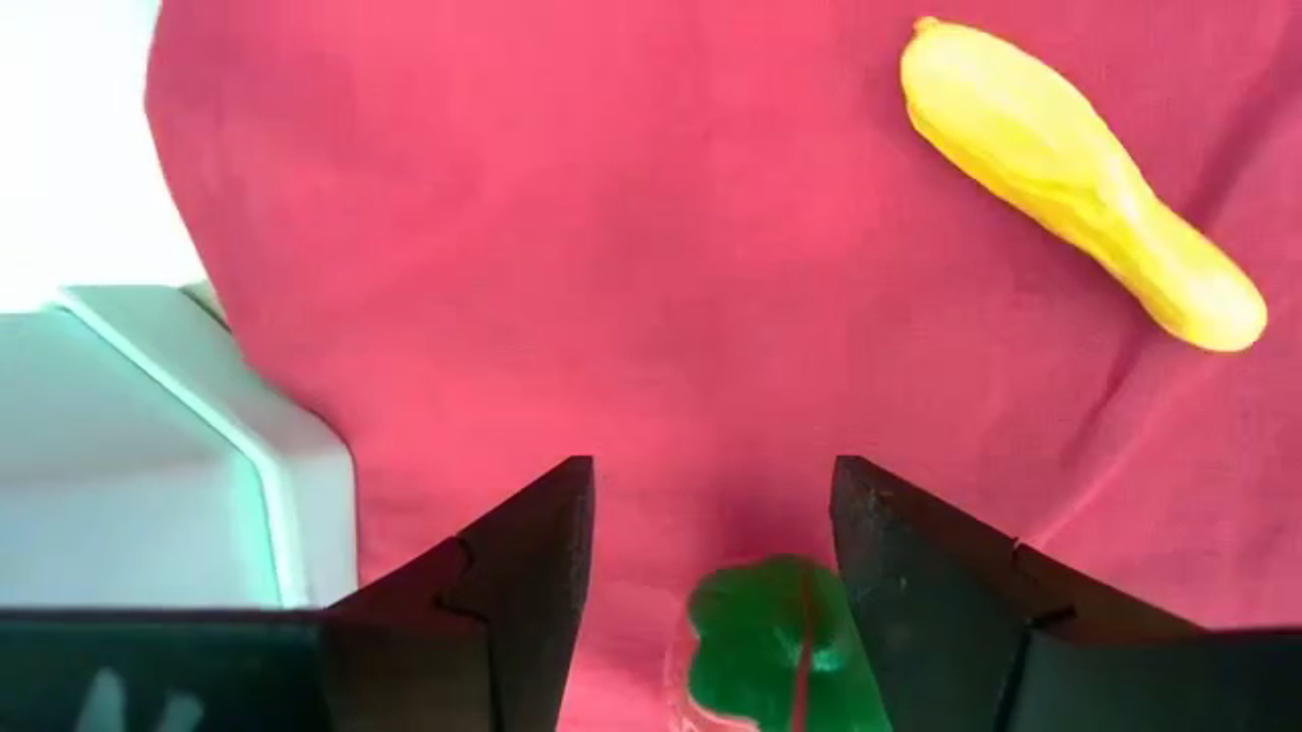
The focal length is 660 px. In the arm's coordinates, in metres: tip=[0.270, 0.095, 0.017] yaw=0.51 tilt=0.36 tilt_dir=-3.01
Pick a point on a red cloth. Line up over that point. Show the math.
Red cloth: pixel (609, 242)
Where the gripper would land: (738, 458)
Offset right in the picture ≈ -0.024 m
Offset up in the picture ≈ 0.040 m
Picture right, in the arm's axes = (cos(yaw), sin(yaw)) = (cos(0.51), sin(0.51)) = (0.873, 0.488)
Picture up, in the arm's axes = (-sin(yaw), cos(yaw)) = (-0.488, 0.873)
Move = offset right × picture right + offset up × picture up = -0.024 × (0.873, 0.488) + 0.040 × (-0.488, 0.873) = (-0.040, 0.023) m
Target = tip + move = (0.270, 0.095) + (-0.040, 0.023) = (0.230, 0.118) m
Length of the move = √((-0.040)² + 0.023²) = 0.046 m
Lined up before the move (within 0.02 m)? 0.046 ≥ 0.02, so no
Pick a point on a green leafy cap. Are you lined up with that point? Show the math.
Green leafy cap: pixel (770, 649)
Where the gripper would land: (738, 458)
Offset right in the picture ≈ 0.011 m
Offset up in the picture ≈ -0.021 m
Picture right, in the arm's axes = (cos(yaw), sin(yaw)) = (cos(0.51), sin(0.51)) = (0.873, 0.488)
Picture up, in the arm's axes = (-sin(yaw), cos(yaw)) = (-0.488, 0.873)
Move = offset right × picture right + offset up × picture up = 0.011 × (0.873, 0.488) + (-0.021) × (-0.488, 0.873) = (0.020, -0.013) m
Target = tip + move = (0.270, 0.095) + (0.020, -0.013) = (0.290, 0.082) m
Length of the move = √(0.020² + (-0.013)²) = 0.024 m
Lined up (within 0.02 m)? 0.024 ≥ 0.02, so no
